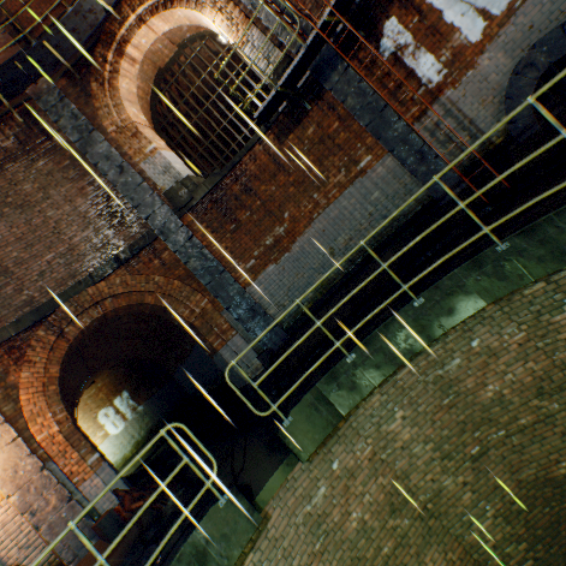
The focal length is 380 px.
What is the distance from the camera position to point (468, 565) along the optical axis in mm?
6675

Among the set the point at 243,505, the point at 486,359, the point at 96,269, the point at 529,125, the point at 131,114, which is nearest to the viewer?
the point at 243,505

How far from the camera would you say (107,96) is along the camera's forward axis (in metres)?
9.84

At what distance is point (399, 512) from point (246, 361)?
178 inches

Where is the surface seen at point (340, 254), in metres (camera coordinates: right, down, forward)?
(1.45, -0.76, 9.67)

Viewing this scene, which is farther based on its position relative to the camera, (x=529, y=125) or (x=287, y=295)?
(x=287, y=295)

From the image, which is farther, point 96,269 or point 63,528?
point 96,269

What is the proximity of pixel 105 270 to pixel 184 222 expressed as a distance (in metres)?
2.26

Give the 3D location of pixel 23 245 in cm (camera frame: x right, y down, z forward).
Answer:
(-613, -91, 899)

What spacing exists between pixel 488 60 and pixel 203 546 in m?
9.07

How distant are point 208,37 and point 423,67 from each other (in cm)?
766

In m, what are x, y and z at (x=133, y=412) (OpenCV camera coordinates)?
(-8.49, 7.30, 22.21)

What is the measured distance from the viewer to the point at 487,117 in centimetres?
740

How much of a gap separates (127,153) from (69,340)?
16.2ft

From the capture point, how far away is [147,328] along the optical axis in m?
14.3

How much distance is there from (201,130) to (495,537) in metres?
16.3

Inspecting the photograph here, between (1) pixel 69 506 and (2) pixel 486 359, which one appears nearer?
(2) pixel 486 359

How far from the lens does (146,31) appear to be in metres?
9.89

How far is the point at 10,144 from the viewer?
31.4 ft

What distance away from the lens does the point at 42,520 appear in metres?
6.90

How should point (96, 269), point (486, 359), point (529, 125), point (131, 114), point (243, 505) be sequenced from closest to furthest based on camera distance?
1. point (243, 505)
2. point (486, 359)
3. point (529, 125)
4. point (96, 269)
5. point (131, 114)

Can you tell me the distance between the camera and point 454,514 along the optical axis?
6.71 meters

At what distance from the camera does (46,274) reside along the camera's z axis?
8963 mm
